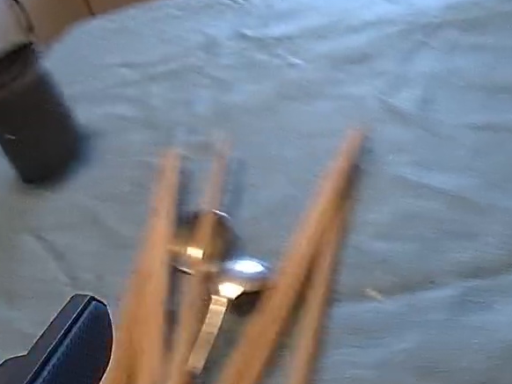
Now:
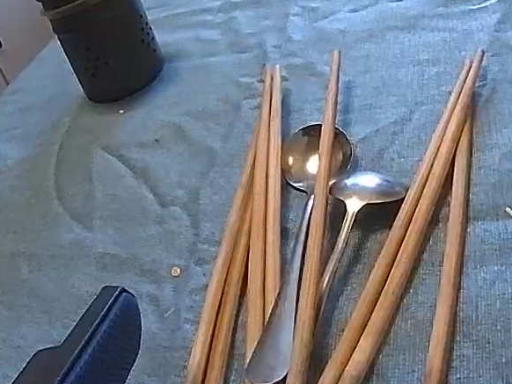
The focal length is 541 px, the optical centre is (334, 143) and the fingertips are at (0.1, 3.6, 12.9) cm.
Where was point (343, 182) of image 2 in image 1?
[222, 267]
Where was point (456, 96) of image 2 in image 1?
[333, 173]
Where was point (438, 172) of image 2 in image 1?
[304, 256]
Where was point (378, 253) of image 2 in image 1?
[244, 337]
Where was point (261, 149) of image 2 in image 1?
[156, 235]
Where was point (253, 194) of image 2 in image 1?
[146, 279]
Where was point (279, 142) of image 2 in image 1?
[171, 228]
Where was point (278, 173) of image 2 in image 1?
[167, 259]
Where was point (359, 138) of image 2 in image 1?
[244, 219]
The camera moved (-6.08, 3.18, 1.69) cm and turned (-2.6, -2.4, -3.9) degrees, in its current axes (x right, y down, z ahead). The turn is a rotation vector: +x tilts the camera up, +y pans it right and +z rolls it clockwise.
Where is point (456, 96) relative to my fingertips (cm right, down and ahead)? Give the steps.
In image 1: (333, 173)
Lens distortion: small
Corrected for the turn = (333, 173) rotated by (2.6, 2.4, 3.9) degrees = (354, 149)
Shift in x = 354 - 456 = -102 px
Pixels from centre = 354 - 334 = 20 px
Depth = (focal length × move right - pixels from centre × move ahead) / shift = (541 × (-6.08) - 20 × 1.69) / (-102) = (-3289.28 - 33.8) / (-102) = -3323.08 / (-102) = 32.6 cm
Right of the camera = (x - centre x) × depth / focal length = (456 - 334) × 32.6 / 541 = 7.4 cm
Down from the camera = (y - centre y) × depth / focal length = (96 - 143) × 32.6 / 541 = -2.8 cm
From the fingertips = (right, down, depth) - fingertips = (7.4, -2.8, 32.6) - (0.1, 3.6, 12.9) = (7.3, -6.4, 19.7) cm
Would the fingertips close on that exact spot? no
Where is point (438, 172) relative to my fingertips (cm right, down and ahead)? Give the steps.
In image 1: (304, 256)
Lens distortion: small
Corrected for the turn = (304, 256) rotated by (2.6, 2.4, 3.9) degrees = (320, 229)
Shift in x = 320 - 438 = -118 px
Pixels from centre = 320 - 334 = -14 px
Depth = (focal length × move right - pixels from centre × move ahead) / shift = (541 × (-6.08) - (-14) × 1.69) / (-118) = (-3289.28 - (-23.66)) / (-118) = -3265.62 / (-118) = 27.7 cm
Right of the camera = (x - centre x) × depth / focal length = (438 - 334) × 27.7 / 541 = 5.3 cm
Down from the camera = (y - centre y) × depth / focal length = (172 - 143) × 27.7 / 541 = 1.5 cm
From the fingertips = (right, down, depth) - fingertips = (5.3, 1.5, 27.7) - (0.1, 3.6, 12.9) = (5.2, -2.1, 14.8) cm
Would the fingertips close on that exact spot? no
